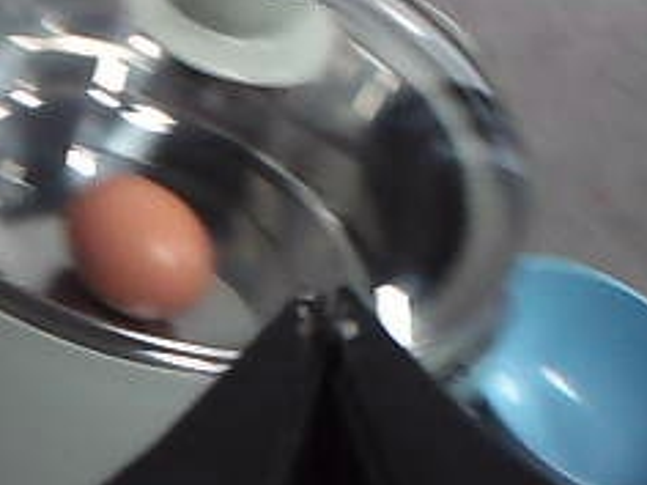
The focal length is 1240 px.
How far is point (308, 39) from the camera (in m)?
0.382
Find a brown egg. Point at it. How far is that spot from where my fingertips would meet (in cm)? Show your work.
Where the fingertips would meet: at (324, 330), depth ≈ 13.3 cm
Brown egg: at (143, 247), depth ≈ 41.1 cm
Ahead = object depth − fingertip depth = 41.1 − 13.3 = 27.8 cm
Right of the fingertips ≈ -6.0 cm
Down from the fingertips ≈ 2.9 cm
Total distance = √(ahead² + right² + down²) = √(27.8² + (-6.0)² + 2.9²) = 28.6 cm
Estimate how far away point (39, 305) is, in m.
0.305
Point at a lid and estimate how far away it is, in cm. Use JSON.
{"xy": [26, 36], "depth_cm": 45.7}
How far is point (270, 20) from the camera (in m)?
0.369
